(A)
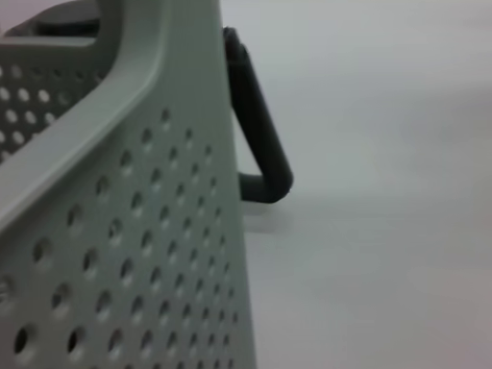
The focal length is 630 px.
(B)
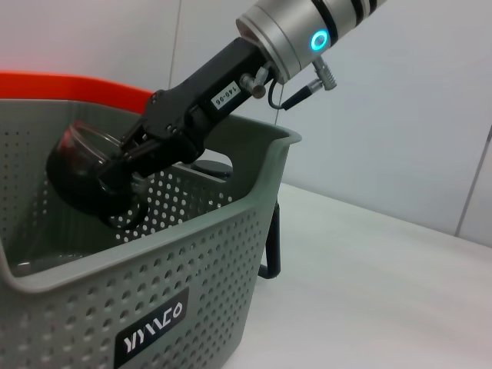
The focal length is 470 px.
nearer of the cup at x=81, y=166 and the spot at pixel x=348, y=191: The cup at x=81, y=166
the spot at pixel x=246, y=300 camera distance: 37.8 centimetres
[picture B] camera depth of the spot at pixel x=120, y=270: 21.0 centimetres
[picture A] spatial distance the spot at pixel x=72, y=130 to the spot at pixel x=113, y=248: 3.2 centimetres
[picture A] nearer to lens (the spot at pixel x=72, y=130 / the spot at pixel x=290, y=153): The spot at pixel x=72, y=130
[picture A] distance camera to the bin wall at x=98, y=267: 12.0 centimetres
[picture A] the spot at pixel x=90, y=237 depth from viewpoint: 11.7 centimetres
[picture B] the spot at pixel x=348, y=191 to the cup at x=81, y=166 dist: 64.5 centimetres
